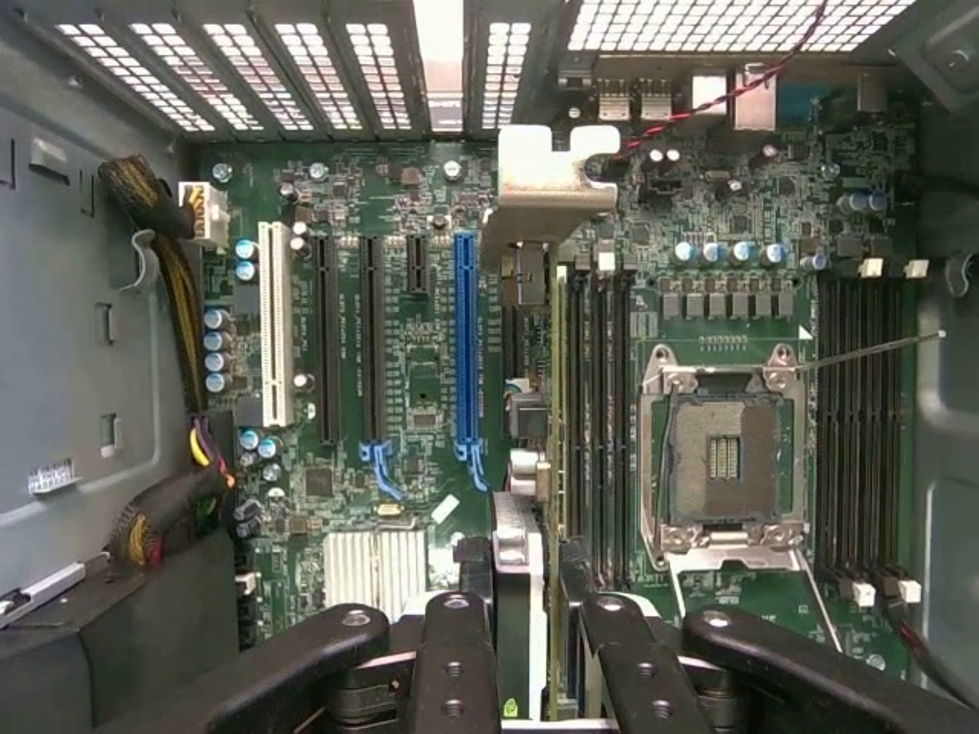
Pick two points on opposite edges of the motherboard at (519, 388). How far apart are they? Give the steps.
Actual size ≈ 31.5 cm
Edge pixels: (209, 385), (911, 393)
Size in pixels = √((911 - 209)² + (393 - 385)²) = 702 px
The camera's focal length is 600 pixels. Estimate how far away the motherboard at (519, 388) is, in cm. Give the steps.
Distance from the camera = focal length × actual size / size in pixels = 600 × 31.5 / 702 = 26.9 cm
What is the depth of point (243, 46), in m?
0.179
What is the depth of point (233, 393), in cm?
26.4
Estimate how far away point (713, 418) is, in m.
0.271
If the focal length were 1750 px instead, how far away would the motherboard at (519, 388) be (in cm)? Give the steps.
Distance from the camera = focal length × actual size / size in pixels = 1750 × 31.5 / 702 = 78.5 cm
